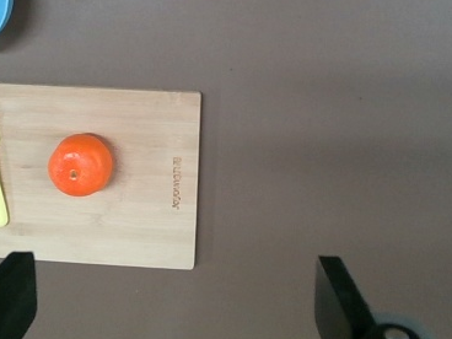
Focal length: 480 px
Question: I need the width of the orange at (81, 161). Use cm. Just the number.
Answer: 7.4

Question: camera to the orange at (81, 161) distance pls
Use cm. Just the number.
Answer: 55.5

